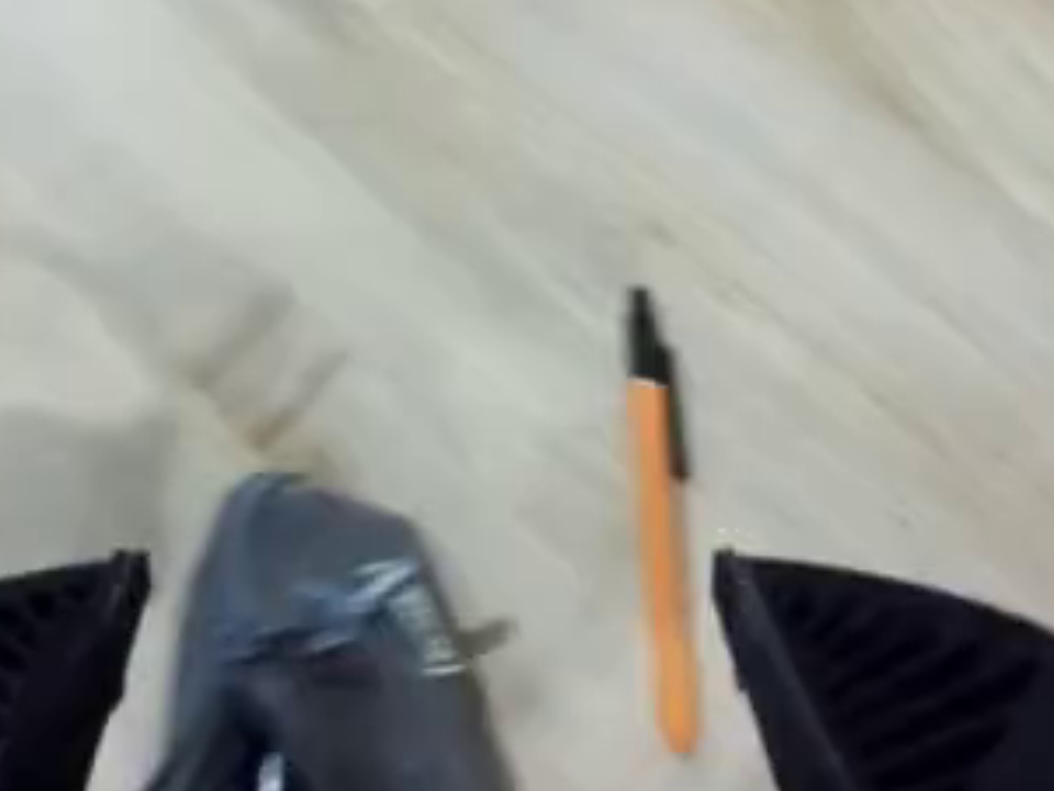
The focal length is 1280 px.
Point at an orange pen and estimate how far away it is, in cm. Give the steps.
Pixel: (663, 558)
Edges: (643, 287), (684, 754)
Span in the image = sqrt((684 - 643)^2 + (754 - 287)^2) = 469 px
Actual span ≈ 14.8 cm
Depth = focal length * actual span / span in the image = 1280 * 14.8 / 469 = 40.4 cm
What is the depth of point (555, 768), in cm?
37.9
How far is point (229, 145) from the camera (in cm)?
46.3
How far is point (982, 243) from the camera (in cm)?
40.5
